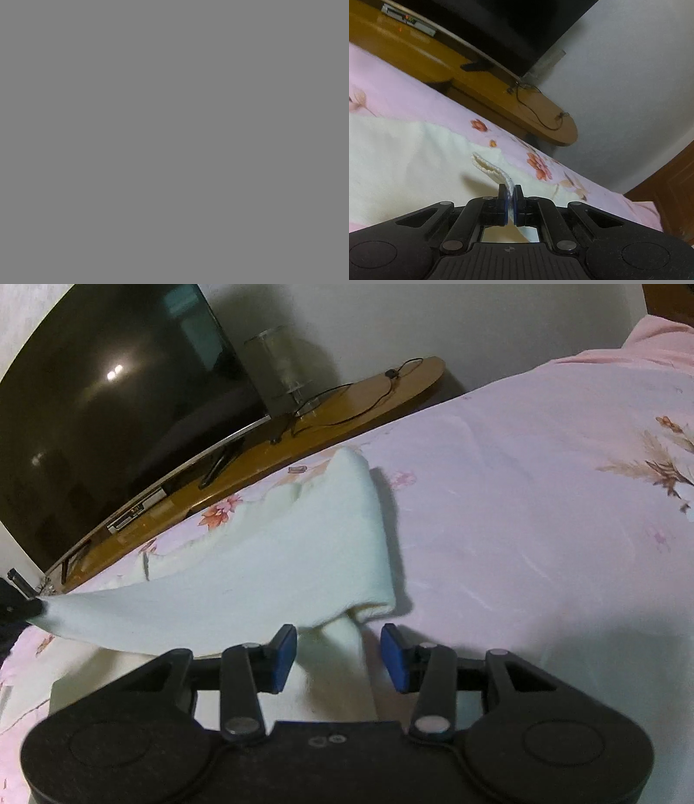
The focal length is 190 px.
**Let me know the depth of the dark television @ [484, 2]. Roughly is fine.**
559 millimeters

**Let me know the depth of the pink floral bedsheet @ [367, 78]. Roughly is fine.**
210 millimeters

**Let me know the depth of the curved wooden TV stand @ [484, 85]. Roughly is fine.**
672 millimeters

**Let me know the depth of the spot at [649, 3]. Roughly is fine.**
713 millimeters

**Let me know the depth of the pale cream knit garment @ [380, 155]. Roughly is fine.**
170 millimeters

